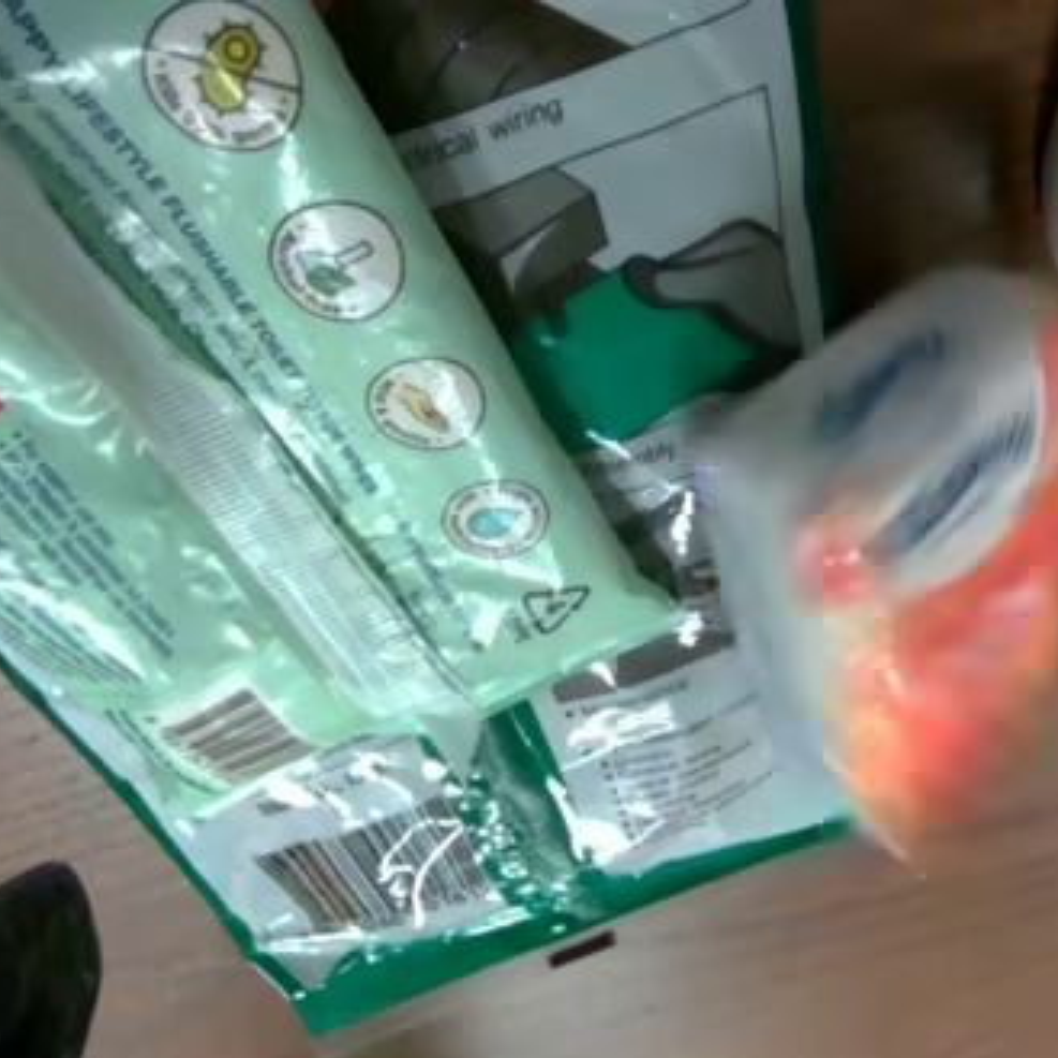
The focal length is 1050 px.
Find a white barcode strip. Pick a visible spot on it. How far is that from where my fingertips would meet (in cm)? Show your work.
Where the fingertips would meet: pixel (605, 956), depth ≈ 9.5 cm
White barcode strip: pixel (393, 869), depth ≈ 19.8 cm
Forward = object depth - fingertip depth = 19.8 - 9.5 = 10.3 cm
Right of the fingertips ≈ -4.0 cm
Down from the fingertips ≈ 2.1 cm
Distance = √(forward² + right² + down²) = √(10.3² + (-4.0)² + 2.1²) = 11.2 cm
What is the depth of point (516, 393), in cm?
12.2
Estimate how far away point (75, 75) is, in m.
0.09
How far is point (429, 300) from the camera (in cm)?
11.0
